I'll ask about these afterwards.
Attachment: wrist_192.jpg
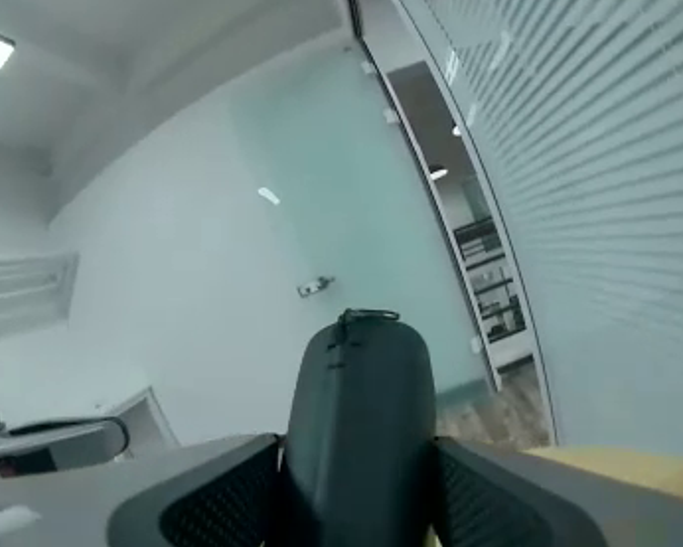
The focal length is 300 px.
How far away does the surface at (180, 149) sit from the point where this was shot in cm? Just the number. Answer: 183
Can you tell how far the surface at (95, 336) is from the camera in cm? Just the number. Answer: 217
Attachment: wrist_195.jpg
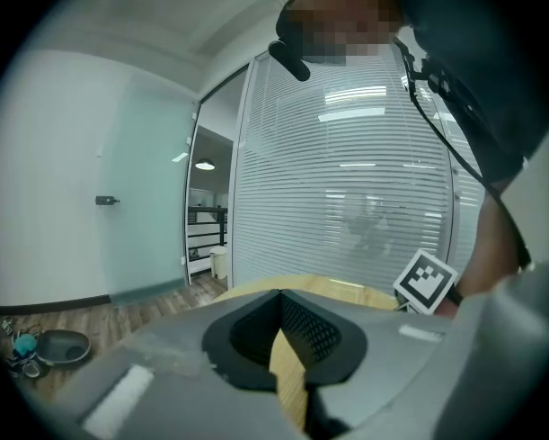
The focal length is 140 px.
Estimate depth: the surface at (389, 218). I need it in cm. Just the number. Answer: 45
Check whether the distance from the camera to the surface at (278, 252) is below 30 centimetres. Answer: Nope.
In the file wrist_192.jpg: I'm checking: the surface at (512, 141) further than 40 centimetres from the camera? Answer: Yep.
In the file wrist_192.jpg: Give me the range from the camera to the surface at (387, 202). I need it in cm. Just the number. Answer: 165
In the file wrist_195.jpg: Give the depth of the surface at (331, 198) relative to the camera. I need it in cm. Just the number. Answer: 57
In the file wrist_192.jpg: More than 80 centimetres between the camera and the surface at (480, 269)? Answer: Yep.
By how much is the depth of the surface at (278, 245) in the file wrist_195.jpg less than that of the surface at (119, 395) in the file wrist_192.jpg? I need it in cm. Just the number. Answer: 144
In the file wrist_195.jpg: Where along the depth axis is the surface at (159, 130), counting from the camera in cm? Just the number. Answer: 99
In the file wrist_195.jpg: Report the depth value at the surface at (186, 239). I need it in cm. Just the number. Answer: 145
